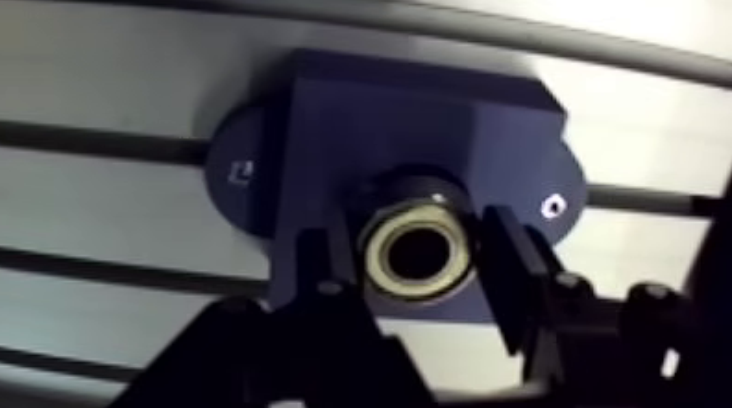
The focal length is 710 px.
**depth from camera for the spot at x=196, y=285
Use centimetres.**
I'd estimate 24.1 cm.

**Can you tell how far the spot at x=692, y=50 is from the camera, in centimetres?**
Around 20.5 cm.

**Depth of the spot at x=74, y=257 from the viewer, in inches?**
9.3 in, roughly.

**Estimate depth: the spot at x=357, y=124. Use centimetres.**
The spot at x=357, y=124 sits about 18.3 cm away.

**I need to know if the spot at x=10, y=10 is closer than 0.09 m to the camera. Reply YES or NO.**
NO

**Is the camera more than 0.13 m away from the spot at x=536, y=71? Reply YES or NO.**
YES

